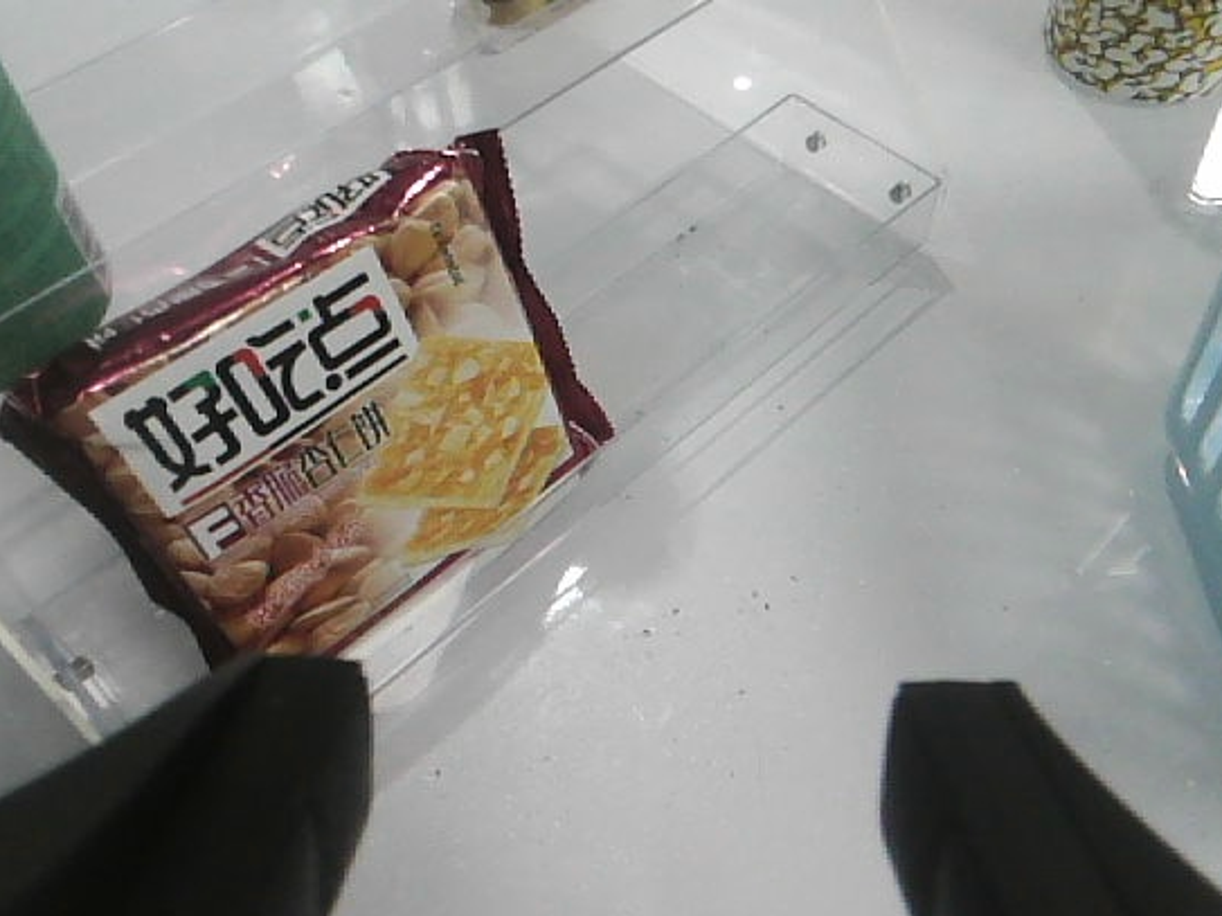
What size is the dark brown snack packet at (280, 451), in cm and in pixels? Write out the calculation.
Physical size: about 13.7 cm
Opposite edges: (125, 545), (541, 295)
Apparent size = sqrt((541 - 125)^2 + (545 - 295)^2) = 485 px
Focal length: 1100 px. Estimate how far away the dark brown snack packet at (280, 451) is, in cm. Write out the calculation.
Distance = focal length * physical size / apparent size = 1100 * 13.7 / 485 = 31.1 cm
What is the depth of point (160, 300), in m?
0.276
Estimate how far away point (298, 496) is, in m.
0.300
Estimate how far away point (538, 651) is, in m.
0.357
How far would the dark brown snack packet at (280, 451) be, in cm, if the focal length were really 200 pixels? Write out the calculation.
Distance = focal length * physical size / apparent size = 200 * 13.7 / 485 = 5.6 cm
